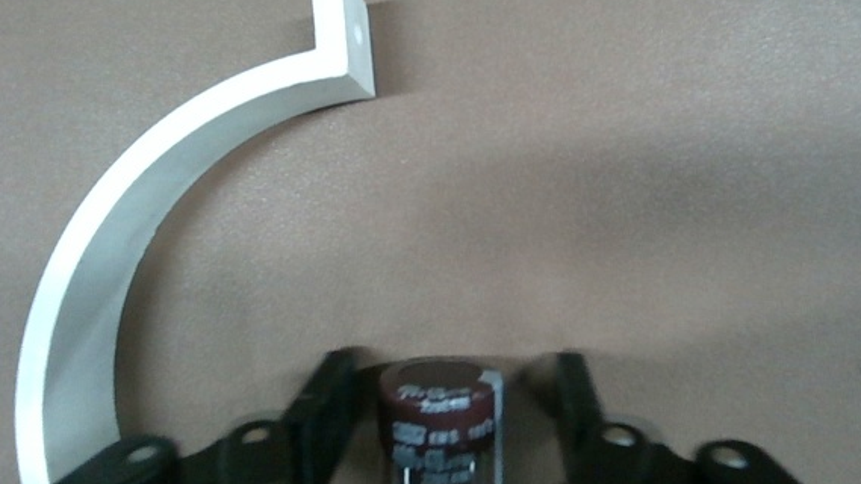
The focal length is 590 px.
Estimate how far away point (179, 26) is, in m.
0.157
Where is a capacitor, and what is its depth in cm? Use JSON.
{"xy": [442, 437], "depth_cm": 12.7}
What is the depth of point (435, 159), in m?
0.156
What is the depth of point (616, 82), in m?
0.156
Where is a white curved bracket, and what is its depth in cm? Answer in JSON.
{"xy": [65, 371], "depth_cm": 13.8}
